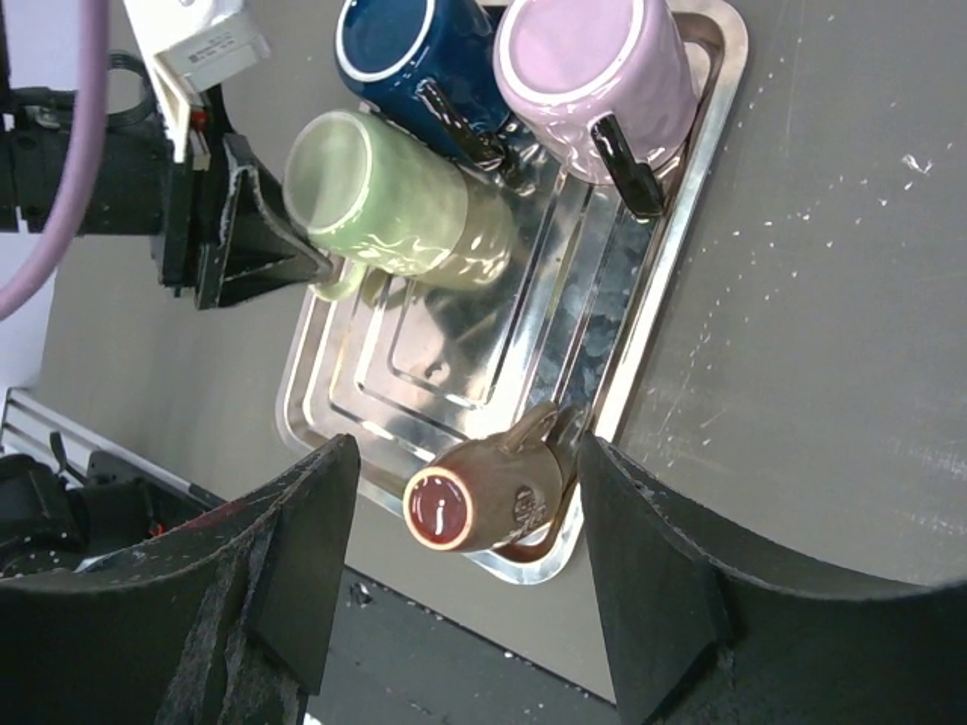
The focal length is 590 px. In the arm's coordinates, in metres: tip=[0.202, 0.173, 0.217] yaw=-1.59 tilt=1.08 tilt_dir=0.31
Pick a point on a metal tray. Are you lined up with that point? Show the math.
Metal tray: pixel (635, 323)
Spot straight below the gripper: (660, 442)
Error right in the picture ≈ -0.010 m
Error up in the picture ≈ 0.066 m
Picture right, in the arm's axes = (cos(yaw), sin(yaw)) = (cos(-1.59), sin(-1.59)) = (-0.019, -1.000)
Picture up, in the arm's axes = (-sin(yaw), cos(yaw)) = (1.000, -0.019)
Move = error right × picture right + error up × picture up = -0.010 × (-0.019, -1.000) + 0.066 × (1.000, -0.019) = (0.066, 0.009) m
New position = tip + move = (0.202, 0.173) + (0.066, 0.009) = (0.268, 0.182) m
Distance to move = √(0.066² + 0.009²) = 0.067 m
Lined up (within 0.02 m)? 0.067 ≥ 0.02, so no
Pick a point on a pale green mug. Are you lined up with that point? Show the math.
Pale green mug: pixel (386, 204)
Spot straight below the gripper: (660, 442)
Error right in the picture ≈ -0.135 m
Error up in the picture ≈ 0.134 m
Picture right, in the arm's axes = (cos(yaw), sin(yaw)) = (cos(-1.59), sin(-1.59)) = (-0.019, -1.000)
Picture up, in the arm's axes = (-sin(yaw), cos(yaw)) = (1.000, -0.019)
Move = error right × picture right + error up × picture up = -0.135 × (-0.019, -1.000) + 0.134 × (1.000, -0.019) = (0.137, 0.132) m
New position = tip + move = (0.202, 0.173) + (0.137, 0.132) = (0.339, 0.305) m
Distance to move = √(0.137² + 0.132²) = 0.190 m
Lined up (within 0.02 m)? 0.190 ≥ 0.02, so no
